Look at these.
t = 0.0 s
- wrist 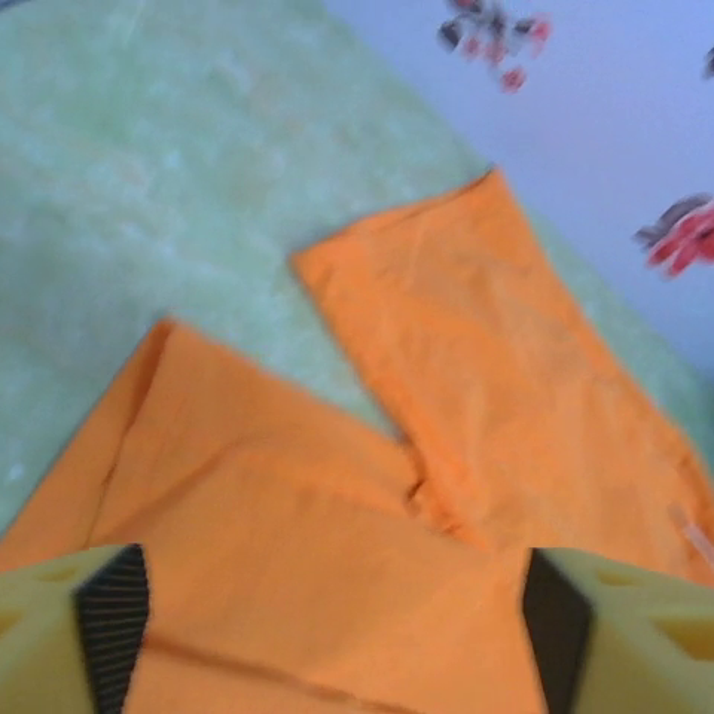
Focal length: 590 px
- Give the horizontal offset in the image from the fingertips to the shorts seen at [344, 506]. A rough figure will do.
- 5 mm to the right.
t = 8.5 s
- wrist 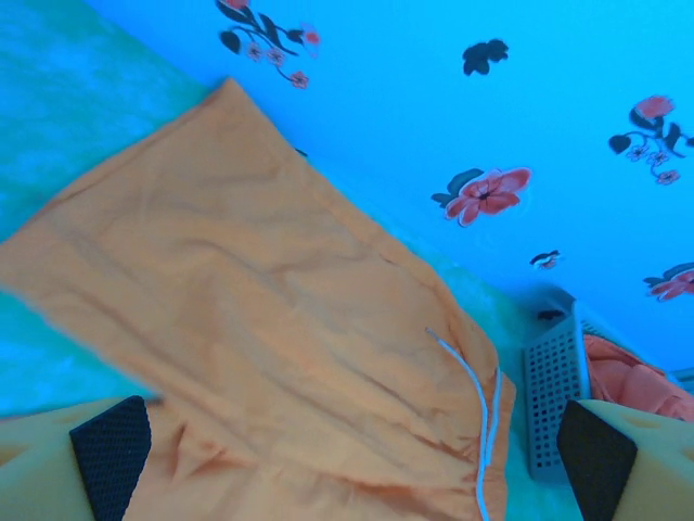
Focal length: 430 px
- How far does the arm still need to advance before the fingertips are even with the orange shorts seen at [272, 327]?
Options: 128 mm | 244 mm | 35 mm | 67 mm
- 244 mm
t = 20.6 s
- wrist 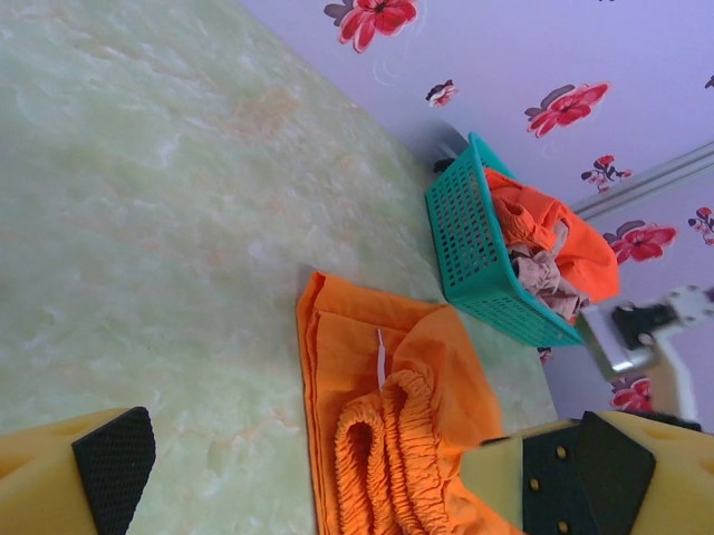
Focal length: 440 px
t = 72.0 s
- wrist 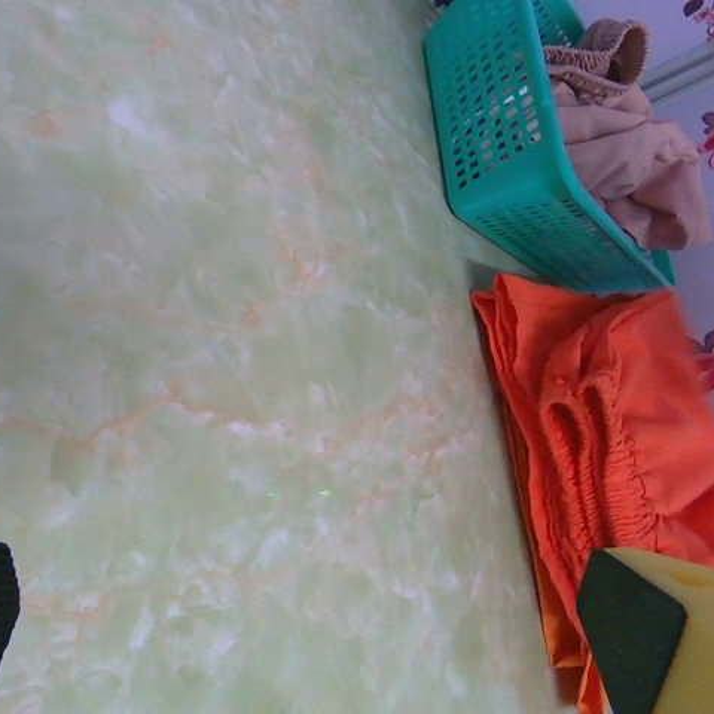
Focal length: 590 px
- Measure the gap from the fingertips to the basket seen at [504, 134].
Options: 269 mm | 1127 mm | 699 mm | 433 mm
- 433 mm
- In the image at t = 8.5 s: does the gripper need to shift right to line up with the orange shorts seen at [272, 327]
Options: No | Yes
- No
